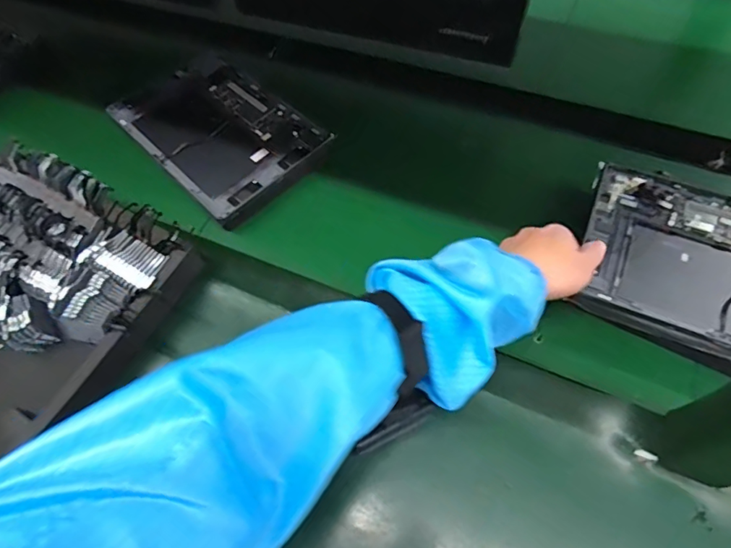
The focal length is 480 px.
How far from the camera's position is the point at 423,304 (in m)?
0.324

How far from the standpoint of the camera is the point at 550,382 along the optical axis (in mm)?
429

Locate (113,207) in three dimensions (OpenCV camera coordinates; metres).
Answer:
(-0.258, -0.068, 0.478)

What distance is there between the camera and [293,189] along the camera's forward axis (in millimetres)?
564

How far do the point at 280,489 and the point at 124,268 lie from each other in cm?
28.5

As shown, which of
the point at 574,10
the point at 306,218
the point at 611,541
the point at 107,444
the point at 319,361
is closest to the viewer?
the point at 107,444

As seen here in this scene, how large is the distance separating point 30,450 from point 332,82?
68.4 cm

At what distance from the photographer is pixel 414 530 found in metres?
0.382

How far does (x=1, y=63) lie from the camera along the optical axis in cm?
68.7

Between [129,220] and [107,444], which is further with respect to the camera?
[129,220]

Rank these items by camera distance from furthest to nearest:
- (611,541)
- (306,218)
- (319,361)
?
1. (306,218)
2. (611,541)
3. (319,361)

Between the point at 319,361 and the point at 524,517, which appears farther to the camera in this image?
the point at 524,517

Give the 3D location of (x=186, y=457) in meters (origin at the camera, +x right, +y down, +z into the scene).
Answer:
(-0.082, 0.083, 0.215)

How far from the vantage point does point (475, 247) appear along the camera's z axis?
0.352 metres

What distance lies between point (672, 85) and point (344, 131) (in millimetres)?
522

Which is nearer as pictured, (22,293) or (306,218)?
(22,293)

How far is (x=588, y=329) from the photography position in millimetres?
450

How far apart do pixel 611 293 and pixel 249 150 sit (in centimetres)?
40.6

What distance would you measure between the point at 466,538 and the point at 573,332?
0.662 feet

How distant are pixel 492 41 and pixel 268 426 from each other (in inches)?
19.20

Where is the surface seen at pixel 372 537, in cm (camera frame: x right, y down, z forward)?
(0.5, 20.7, 37.9)

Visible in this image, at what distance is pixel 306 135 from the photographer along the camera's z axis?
0.567 m

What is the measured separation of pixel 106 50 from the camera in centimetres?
93.4
